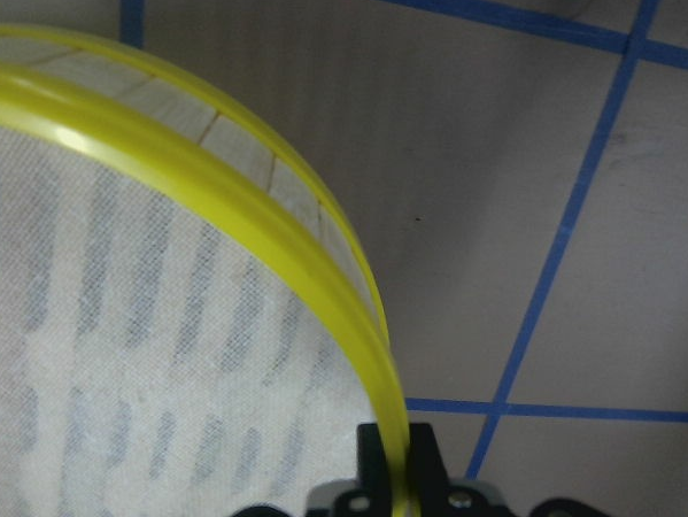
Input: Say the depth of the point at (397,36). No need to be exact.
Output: 25 cm
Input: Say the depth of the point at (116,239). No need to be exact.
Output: 15 cm
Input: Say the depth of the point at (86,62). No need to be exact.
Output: 12 cm
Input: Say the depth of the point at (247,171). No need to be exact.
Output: 11 cm
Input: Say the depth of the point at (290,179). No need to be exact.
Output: 13 cm
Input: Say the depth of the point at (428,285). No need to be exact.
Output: 32 cm
